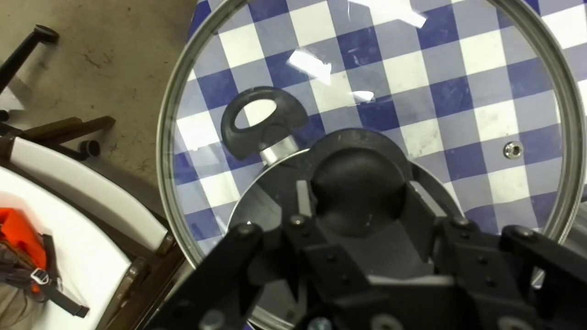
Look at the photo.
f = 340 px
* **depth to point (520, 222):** 41.8 centimetres
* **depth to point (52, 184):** 77.5 centimetres
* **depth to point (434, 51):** 38.5 centimetres
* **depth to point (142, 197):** 122.0 centimetres
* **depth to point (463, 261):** 9.7 centimetres
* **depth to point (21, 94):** 117.7 centimetres
